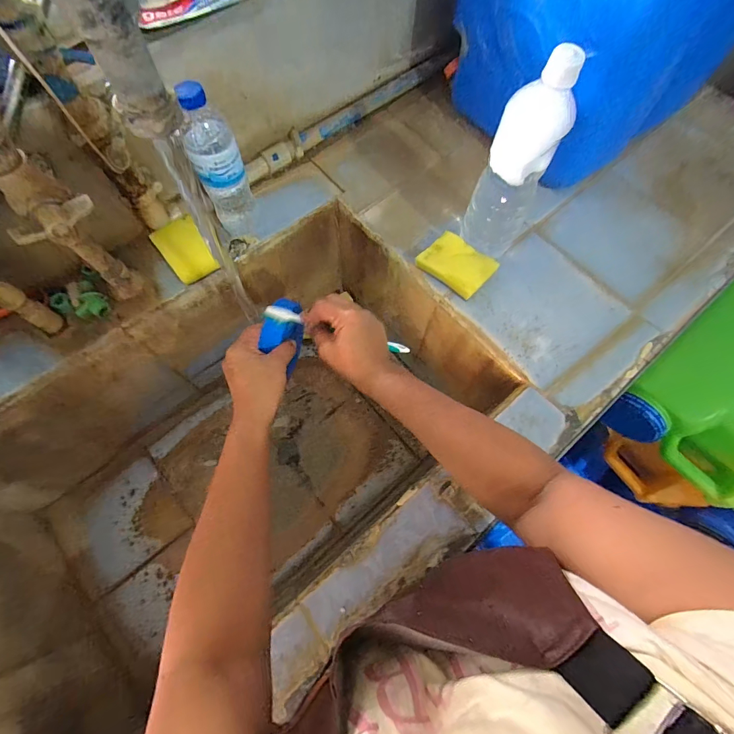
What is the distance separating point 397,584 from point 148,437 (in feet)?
1.880

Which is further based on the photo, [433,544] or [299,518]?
[299,518]

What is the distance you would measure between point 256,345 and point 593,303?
484 mm

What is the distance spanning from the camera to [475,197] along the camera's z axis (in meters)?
0.505

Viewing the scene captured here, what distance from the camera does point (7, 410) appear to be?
506 millimetres

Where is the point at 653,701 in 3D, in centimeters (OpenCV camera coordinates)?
(12.7, 14.8, 16.5)

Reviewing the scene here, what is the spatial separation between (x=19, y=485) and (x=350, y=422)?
568 mm

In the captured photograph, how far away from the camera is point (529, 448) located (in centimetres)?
34.8

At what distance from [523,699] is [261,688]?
0.197 meters

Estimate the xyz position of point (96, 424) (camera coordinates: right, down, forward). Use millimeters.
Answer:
(-451, 95, 624)

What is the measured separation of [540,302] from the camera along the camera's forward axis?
1.819 feet

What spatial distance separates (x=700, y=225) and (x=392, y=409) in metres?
0.631

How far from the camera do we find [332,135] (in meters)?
0.655

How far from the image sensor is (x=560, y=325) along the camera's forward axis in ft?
1.770

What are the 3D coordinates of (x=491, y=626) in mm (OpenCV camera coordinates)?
(79, 164, 237)

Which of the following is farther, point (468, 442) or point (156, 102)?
point (468, 442)

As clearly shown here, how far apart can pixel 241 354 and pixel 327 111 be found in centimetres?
48.9

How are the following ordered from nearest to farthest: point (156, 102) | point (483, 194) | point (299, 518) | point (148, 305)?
point (156, 102) → point (483, 194) → point (148, 305) → point (299, 518)

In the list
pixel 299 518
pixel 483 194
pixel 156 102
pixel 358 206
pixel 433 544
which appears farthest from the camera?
pixel 299 518

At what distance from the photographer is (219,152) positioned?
46.4 centimetres

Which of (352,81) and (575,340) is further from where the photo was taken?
(352,81)

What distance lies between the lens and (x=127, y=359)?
574 mm

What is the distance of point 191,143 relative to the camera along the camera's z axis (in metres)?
0.451
